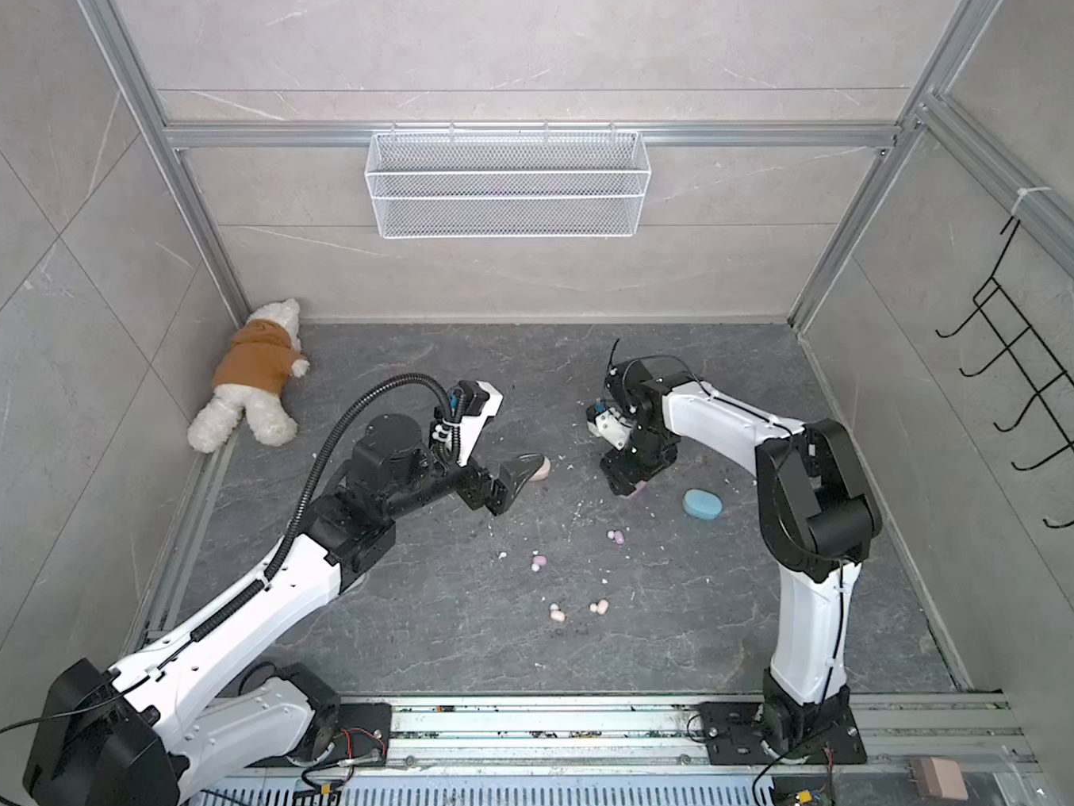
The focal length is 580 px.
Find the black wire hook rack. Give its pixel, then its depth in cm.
(992, 300), 78.5 cm
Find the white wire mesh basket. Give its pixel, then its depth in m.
(612, 169), 0.941 m
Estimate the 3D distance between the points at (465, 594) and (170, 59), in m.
0.915
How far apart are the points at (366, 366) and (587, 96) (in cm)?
63.5
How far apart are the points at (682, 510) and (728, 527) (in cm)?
7.7
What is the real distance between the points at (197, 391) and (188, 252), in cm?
25.8
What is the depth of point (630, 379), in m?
0.832
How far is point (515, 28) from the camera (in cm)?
83.0
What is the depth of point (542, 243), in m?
1.117
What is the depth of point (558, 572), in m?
0.892
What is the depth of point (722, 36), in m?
0.841
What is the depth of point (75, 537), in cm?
76.8
